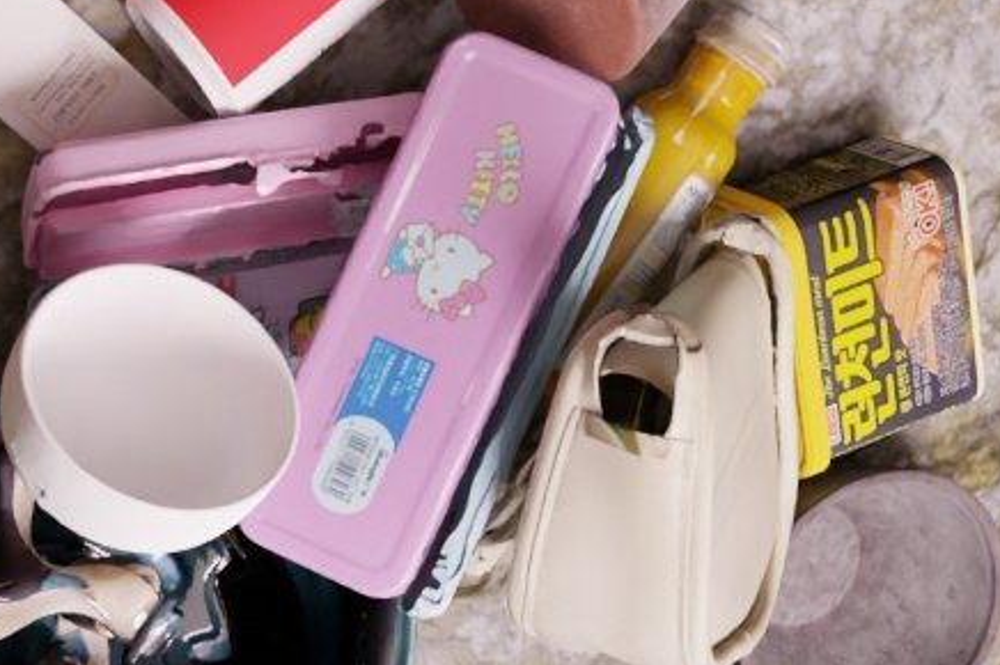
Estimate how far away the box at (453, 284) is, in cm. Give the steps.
Edge pixels: (542, 55), (310, 571)
Real size ~ 22.0 cm
Size in pixels = sqrt((542 - 310)**2 + (571 - 55)**2) = 566 px
Focal length ~ 2100 px
Distance from the camera = focal length * real size / size in pixels = 2100 * 22.0 / 566 = 81.6 cm
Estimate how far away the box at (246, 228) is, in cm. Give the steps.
Edge pixels: (22, 198), (398, 150)
Real size ~ 15.6 cm
Size in pixels = sqrt((398 - 22)**2 + (198 - 150)**2) = 379 px
Distance from the camera = focal length * real size / size in pixels = 2100 * 15.6 / 379 = 86.4 cm
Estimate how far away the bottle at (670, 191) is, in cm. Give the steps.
Edge pixels: (753, 14), (578, 331)
Real size ~ 15.9 cm
Size in pixels = sqrt((753 - 578)**2 + (331 - 14)**2) = 362 px
Distance from the camera = focal length * real size / size in pixels = 2100 * 15.9 / 362 = 92.2 cm
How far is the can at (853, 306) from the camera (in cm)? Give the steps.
Edge pixels: (808, 158), (909, 425)
Real size ~ 13.1 cm
Size in pixels = sqrt((909 - 808)**2 + (425 - 158)**2) = 285 px
Distance from the camera = focal length * real size / size in pixels = 2100 * 13.1 / 285 = 96.5 cm
